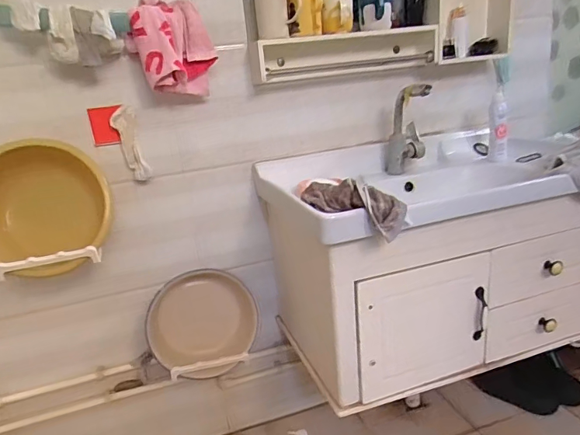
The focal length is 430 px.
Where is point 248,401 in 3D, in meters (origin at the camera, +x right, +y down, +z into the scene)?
(-0.145, 0.632, 1.463)

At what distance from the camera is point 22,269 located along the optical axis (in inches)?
36.09

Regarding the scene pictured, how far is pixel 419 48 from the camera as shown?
1.218 metres

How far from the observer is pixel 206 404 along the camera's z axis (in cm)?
144.2

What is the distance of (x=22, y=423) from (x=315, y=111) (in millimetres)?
1199

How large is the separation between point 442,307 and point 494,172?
429mm

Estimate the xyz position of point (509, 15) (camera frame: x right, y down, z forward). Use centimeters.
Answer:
(59.8, -55.1, 122.6)

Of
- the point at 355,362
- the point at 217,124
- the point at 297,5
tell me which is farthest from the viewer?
the point at 217,124

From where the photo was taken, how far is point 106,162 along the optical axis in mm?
1075

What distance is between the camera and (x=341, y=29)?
43.40 inches

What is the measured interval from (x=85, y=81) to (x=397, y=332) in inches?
36.22

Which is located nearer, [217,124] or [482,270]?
[482,270]

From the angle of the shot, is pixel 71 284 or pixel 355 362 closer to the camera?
pixel 355 362

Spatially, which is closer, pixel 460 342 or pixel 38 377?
pixel 460 342

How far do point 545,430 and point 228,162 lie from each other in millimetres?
1334

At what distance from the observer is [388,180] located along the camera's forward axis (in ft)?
4.187

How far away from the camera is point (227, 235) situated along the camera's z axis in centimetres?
126.0

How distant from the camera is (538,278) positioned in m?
1.073

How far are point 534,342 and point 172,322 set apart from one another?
0.959m

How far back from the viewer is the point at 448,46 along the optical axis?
122.0 cm

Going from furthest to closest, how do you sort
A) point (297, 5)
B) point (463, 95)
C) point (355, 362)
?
point (463, 95), point (297, 5), point (355, 362)

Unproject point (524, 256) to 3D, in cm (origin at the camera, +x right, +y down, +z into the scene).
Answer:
(55.7, 9.5, 105.3)

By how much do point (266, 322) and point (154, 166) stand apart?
0.590 meters
